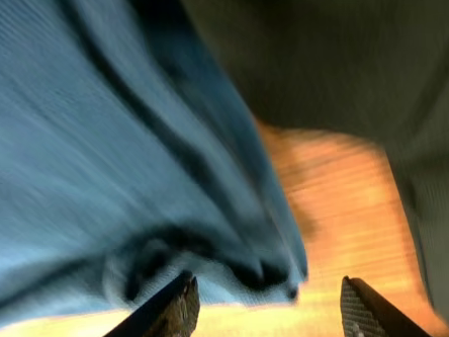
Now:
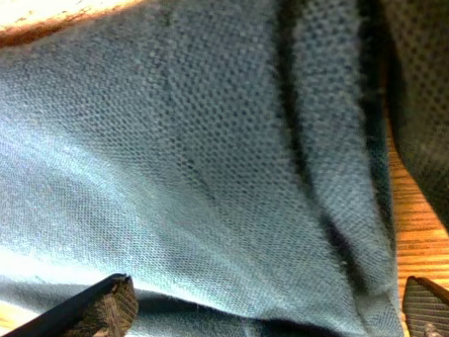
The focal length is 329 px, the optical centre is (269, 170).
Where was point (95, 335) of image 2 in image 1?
on the gripper
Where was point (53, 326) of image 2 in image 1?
on the gripper
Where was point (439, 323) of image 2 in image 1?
on the gripper
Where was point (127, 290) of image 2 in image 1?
on the gripper
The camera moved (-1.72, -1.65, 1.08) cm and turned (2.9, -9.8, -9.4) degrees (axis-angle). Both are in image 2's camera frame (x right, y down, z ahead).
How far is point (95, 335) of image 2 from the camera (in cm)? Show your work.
In image 1: it moves with the camera, so can't triangulate
Depth ≈ 7.6 cm
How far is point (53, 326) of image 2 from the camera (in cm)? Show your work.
In image 1: it moves with the camera, so can't triangulate
Depth ≈ 6.2 cm
